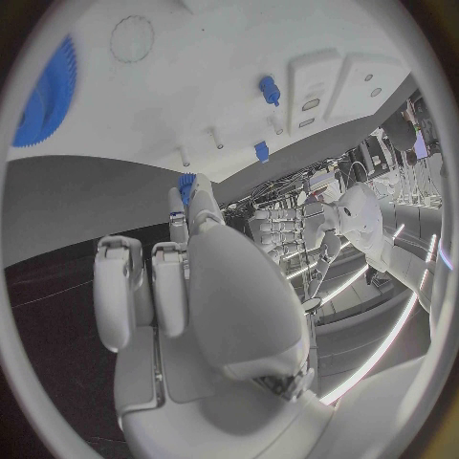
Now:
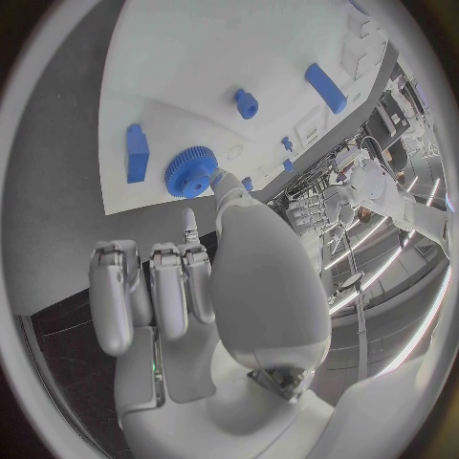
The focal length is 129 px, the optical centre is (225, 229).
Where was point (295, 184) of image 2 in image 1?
[263, 191]
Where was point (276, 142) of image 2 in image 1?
[252, 77]
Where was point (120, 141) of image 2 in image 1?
out of view
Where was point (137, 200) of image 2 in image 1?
out of view
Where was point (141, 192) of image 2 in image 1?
out of view
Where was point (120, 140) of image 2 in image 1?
out of view
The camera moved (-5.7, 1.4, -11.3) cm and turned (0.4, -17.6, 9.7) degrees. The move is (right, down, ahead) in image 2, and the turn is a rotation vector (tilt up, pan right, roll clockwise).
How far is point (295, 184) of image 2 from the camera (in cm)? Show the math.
Same point in image 1: (263, 191)
Lens distortion: too large to triangulate
Estimated depth ≈ 62.4 cm
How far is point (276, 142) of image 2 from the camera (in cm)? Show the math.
Same point in image 1: (252, 77)
Lens distortion: too large to triangulate
Estimated depth ≈ 17.9 cm
